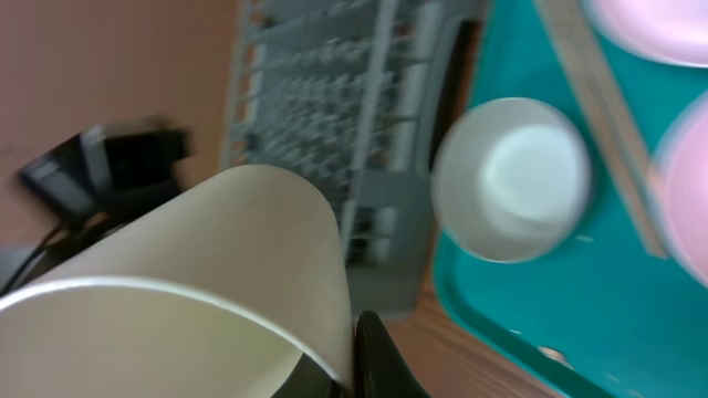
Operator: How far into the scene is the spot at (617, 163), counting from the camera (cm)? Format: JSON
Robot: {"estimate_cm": 23.9}
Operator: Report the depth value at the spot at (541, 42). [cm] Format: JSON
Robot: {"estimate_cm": 29.0}
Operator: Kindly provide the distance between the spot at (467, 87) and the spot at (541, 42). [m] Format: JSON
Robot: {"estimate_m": 0.077}
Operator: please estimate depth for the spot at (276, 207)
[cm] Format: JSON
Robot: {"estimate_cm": 10.3}
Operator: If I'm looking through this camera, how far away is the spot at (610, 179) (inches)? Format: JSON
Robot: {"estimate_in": 9.6}
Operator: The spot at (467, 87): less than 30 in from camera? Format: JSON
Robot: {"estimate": true}
